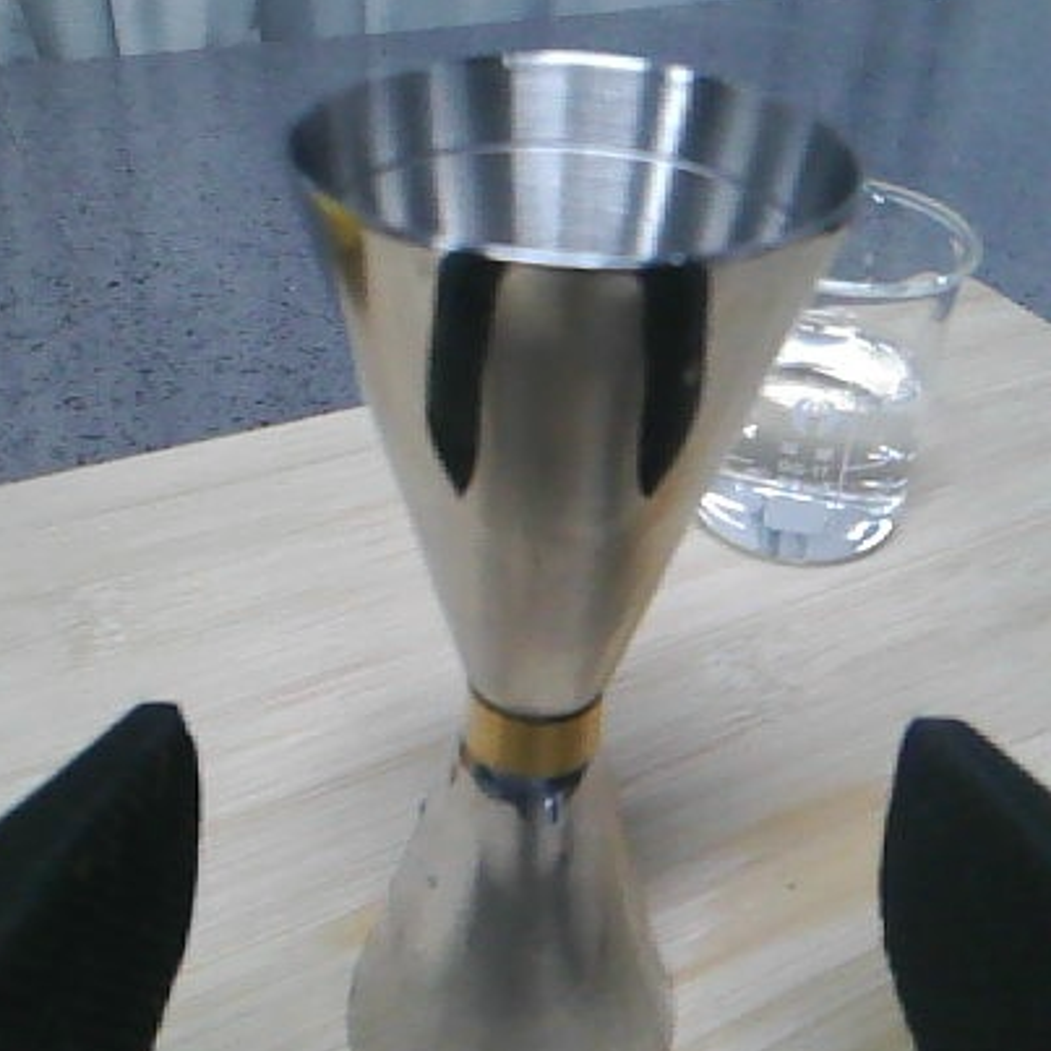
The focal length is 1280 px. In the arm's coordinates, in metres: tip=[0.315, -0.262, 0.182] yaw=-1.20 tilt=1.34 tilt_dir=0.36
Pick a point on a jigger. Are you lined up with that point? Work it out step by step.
Jigger: pixel (562, 327)
Spot straight below the gripper: (550, 798)
Error right in the picture ≈ -0.004 m
Error up in the picture ≈ -0.001 m
Picture right, in the arm's axes = (cos(yaw), sin(yaw)) = (cos(-1.20), sin(-1.20)) = (0.362, -0.932)
Picture up, in the arm's axes = (-sin(yaw), cos(yaw)) = (0.932, 0.362)
Move = error right × picture right + error up × picture up = -0.004 × (0.362, -0.932) + (-0.001) × (0.932, 0.362) = (-0.002, 0.003) m
Target = tip + move = (0.315, -0.262) + (-0.002, 0.003) = (0.313, -0.259) m
Length of the move = √((-0.002)² + 0.003²) = 0.004 m
Lined up (within 0.02 m)? 0.004 < 0.02, so yes
